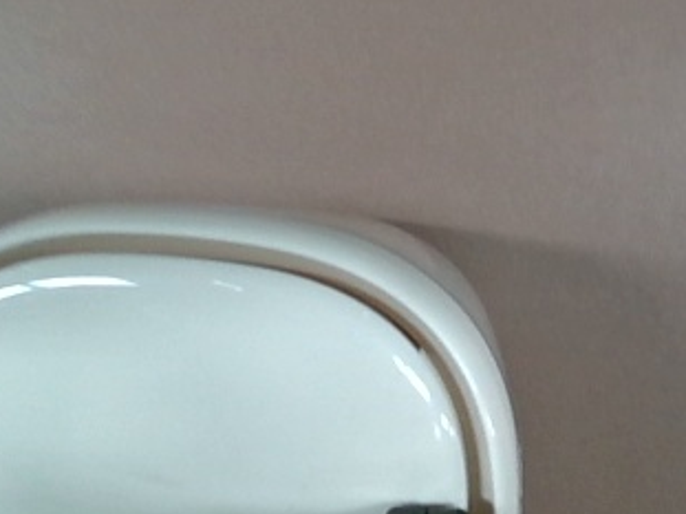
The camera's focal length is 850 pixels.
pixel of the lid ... x=148, y=466
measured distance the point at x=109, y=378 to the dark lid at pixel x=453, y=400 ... Not in this picture
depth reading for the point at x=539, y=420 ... 11.1 inches
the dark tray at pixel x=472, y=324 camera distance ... Not visible
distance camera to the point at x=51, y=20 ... 11.8 inches
